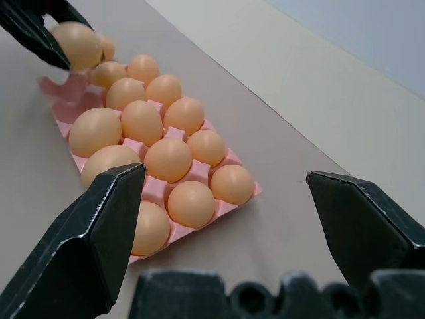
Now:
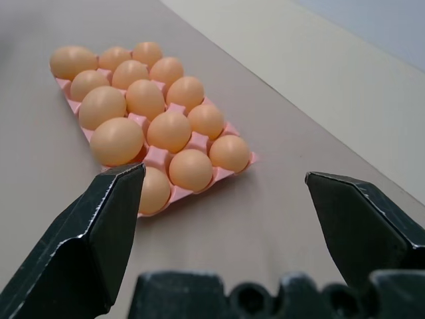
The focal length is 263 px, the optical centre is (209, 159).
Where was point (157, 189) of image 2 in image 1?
[155, 227]
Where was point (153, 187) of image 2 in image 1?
[151, 224]
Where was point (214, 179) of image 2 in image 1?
[217, 214]
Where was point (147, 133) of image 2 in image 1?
[144, 161]
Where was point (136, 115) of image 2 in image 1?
[132, 141]
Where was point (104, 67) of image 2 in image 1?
[97, 83]
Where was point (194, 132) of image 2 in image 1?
[194, 160]
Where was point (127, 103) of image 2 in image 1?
[122, 126]
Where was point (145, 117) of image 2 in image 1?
[141, 143]
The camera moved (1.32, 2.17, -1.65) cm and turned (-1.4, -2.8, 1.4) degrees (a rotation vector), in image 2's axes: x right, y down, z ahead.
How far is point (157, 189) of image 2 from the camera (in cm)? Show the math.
Same point in image 1: (155, 227)
Lens distortion: small
Corrected for the turn = (155, 227) rotated by (1.4, 2.8, -1.4) degrees = (170, 221)
Shift in y = 221 - 189 = 32 px
Pixels from centre = 221 - 159 = 62 px
Depth = (focal length · move down - pixels from centre · move ahead) / shift = (263 · 2.17 - 62 · (-1.65)) / 32 = (570.71 - (-102.3)) / 32 = 673.01 / 32 = 21.0 cm
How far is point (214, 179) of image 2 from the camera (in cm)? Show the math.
Same point in image 1: (217, 214)
Lens distortion: small
Corrected for the turn = (217, 214) rotated by (1.4, 2.8, -1.4) degrees = (231, 207)
Shift in y = 207 - 179 = 28 px
Pixels from centre = 207 - 159 = 48 px
Depth = (focal length · move down - pixels from centre · move ahead) / shift = (263 · 2.17 - 48 · (-1.65)) / 28 = (570.71 - (-79.2)) / 28 = 649.91 / 28 = 23.2 cm
